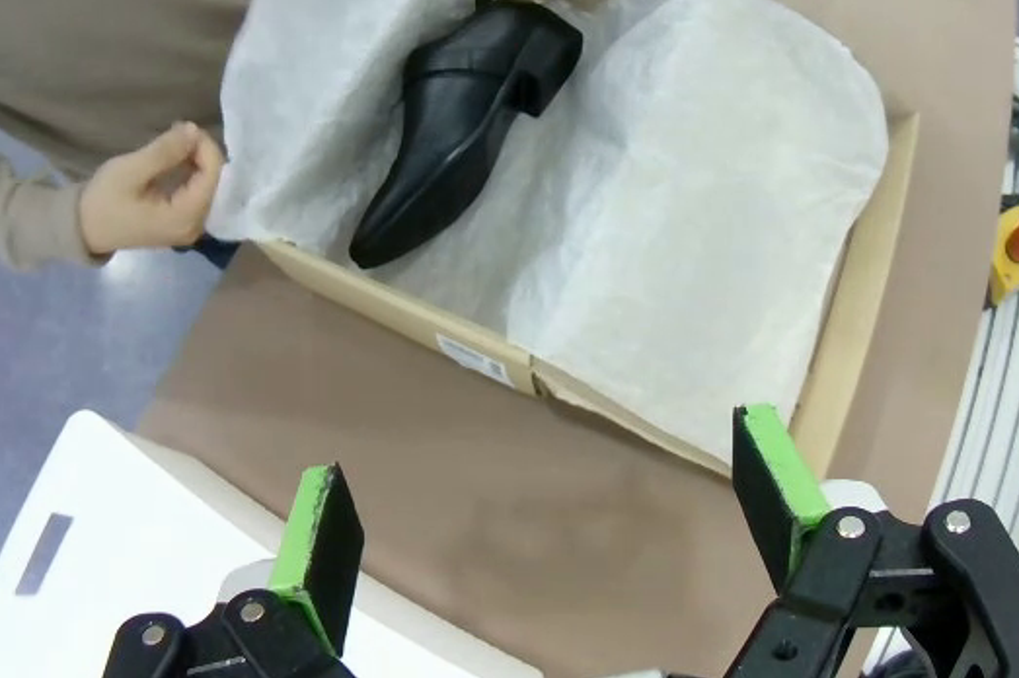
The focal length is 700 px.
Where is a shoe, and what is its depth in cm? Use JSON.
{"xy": [503, 67], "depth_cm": 48.3}
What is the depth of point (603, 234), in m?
0.391
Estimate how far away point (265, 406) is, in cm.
52.6
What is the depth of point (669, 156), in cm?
41.3
